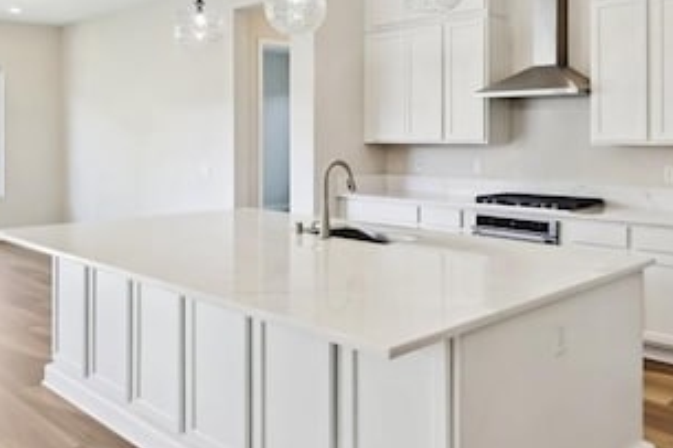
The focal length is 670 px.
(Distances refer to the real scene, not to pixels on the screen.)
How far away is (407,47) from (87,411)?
131 inches

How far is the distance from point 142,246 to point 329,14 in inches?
120

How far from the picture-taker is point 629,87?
3881 mm

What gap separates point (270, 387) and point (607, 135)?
276 centimetres

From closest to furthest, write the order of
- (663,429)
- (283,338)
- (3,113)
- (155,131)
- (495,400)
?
(495,400), (283,338), (663,429), (155,131), (3,113)

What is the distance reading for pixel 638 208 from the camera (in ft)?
13.7

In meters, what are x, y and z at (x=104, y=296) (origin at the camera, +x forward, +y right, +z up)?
(3.41, -1.06, -0.32)

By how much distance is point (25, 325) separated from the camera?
16.7 feet

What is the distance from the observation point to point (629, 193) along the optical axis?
167 inches

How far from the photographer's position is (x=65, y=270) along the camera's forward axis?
3774 mm

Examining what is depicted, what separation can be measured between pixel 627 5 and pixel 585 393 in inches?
104

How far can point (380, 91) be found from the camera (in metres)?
5.50

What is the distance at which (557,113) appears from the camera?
4580 millimetres

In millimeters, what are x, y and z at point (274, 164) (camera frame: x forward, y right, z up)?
(7532, -642, 682)

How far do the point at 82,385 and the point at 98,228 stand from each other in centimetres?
76

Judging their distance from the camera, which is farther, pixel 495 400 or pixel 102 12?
pixel 102 12

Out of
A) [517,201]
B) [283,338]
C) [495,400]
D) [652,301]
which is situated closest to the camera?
[495,400]

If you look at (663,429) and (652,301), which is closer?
(663,429)

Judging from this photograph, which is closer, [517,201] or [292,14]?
[292,14]

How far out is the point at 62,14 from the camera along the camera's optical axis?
27.4 ft

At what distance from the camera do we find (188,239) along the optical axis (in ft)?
10.3

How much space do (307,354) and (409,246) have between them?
790 mm

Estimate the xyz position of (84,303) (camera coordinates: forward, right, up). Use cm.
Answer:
(357, -120, -36)
